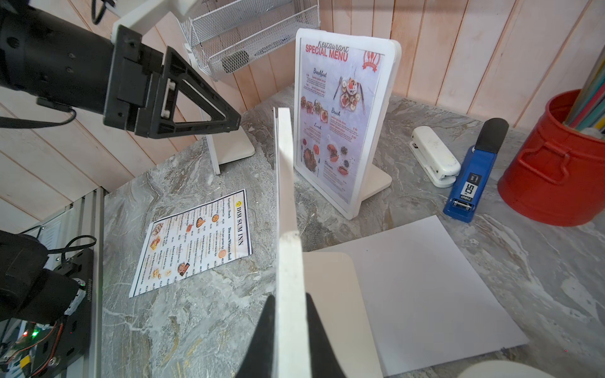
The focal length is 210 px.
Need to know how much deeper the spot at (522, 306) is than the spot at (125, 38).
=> 66 millimeters
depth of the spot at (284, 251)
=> 78 millimeters
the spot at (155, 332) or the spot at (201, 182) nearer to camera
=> the spot at (155, 332)
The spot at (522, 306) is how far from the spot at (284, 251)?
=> 299 millimeters
